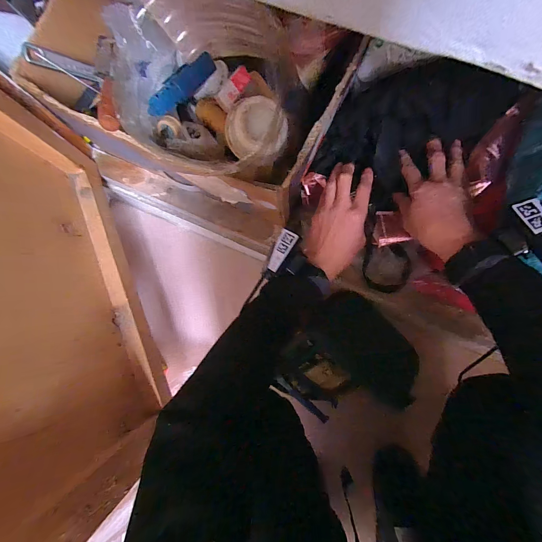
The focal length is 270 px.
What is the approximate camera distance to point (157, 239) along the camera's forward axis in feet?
2.339

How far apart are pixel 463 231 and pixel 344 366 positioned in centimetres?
44.3

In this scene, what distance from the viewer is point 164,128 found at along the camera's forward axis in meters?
0.451

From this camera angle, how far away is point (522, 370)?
1.081 ft

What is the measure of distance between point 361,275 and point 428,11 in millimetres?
443

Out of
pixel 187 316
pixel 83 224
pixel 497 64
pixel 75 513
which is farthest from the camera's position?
pixel 187 316

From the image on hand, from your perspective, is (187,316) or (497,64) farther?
(187,316)

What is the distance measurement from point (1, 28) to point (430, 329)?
2.871 feet

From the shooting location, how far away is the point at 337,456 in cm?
60.6

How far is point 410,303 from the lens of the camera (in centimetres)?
57.3

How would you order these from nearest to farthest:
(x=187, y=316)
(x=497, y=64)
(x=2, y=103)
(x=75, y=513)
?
(x=497, y=64), (x=75, y=513), (x=2, y=103), (x=187, y=316)

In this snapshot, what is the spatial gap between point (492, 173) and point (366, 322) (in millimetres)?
387

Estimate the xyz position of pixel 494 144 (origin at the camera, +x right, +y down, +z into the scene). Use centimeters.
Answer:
(30.1, -17.0, 36.6)

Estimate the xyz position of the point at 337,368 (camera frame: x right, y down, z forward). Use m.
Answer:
(0.164, 0.238, 0.667)

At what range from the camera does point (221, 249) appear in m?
0.766

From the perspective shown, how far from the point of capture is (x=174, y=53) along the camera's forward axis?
451 mm

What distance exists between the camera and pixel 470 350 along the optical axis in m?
0.502

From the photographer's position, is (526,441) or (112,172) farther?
(112,172)

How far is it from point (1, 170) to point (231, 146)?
32.0 centimetres

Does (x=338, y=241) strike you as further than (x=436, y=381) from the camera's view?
No

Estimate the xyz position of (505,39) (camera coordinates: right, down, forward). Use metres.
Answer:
(0.107, -0.105, 0.124)

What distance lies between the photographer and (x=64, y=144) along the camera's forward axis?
492 millimetres

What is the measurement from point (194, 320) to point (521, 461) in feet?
2.202
